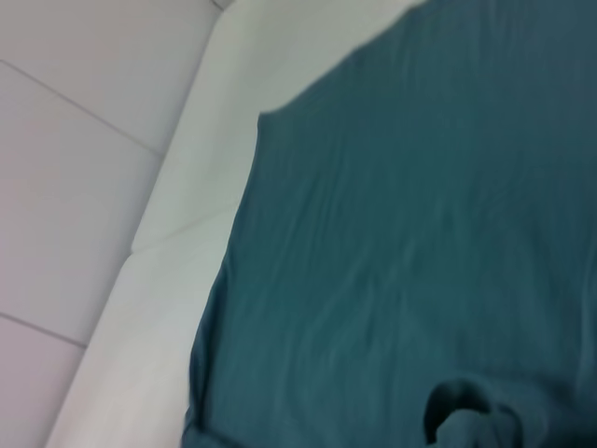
larger camera distance point [459, 93] or point [475, 256] = Point [459, 93].
point [90, 136] or point [470, 66] in front = Point [470, 66].
camera depth of point [86, 331] = 0.96 m.
farther one between point [46, 82] and point [526, 323] = Point [46, 82].
dist point [86, 331] to point [46, 82] = 0.44 m.
